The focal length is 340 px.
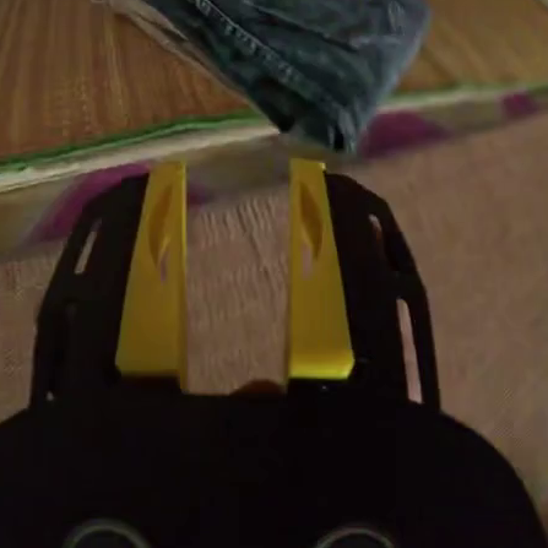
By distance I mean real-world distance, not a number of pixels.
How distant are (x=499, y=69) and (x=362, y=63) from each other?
44.6 centimetres

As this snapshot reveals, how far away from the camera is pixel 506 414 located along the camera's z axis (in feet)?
1.072

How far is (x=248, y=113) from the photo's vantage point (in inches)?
14.06

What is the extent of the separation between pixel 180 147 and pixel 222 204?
7.7cm

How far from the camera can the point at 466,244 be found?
37.9 cm

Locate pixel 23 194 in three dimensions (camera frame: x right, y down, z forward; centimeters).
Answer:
(-24.5, -6.3, 28.1)

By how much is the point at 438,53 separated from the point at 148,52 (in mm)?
504

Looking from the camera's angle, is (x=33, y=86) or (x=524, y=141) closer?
(x=33, y=86)

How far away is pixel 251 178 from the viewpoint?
13.50 inches

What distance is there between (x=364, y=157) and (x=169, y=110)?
232 mm

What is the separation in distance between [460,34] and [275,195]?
1.978 ft

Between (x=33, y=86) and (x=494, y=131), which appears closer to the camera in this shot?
(x=33, y=86)

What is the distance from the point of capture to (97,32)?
13.95 inches

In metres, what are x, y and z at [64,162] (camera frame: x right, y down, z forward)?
(-0.212, -0.101, 0.298)

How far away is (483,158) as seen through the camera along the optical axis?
43.4cm

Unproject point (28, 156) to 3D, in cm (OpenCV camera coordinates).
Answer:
(-25.4, -10.6, 28.9)

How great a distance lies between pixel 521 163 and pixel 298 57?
396mm

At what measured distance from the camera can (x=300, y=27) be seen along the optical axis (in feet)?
1.081

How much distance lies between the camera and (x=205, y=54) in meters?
0.349

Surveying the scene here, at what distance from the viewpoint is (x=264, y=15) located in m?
0.332
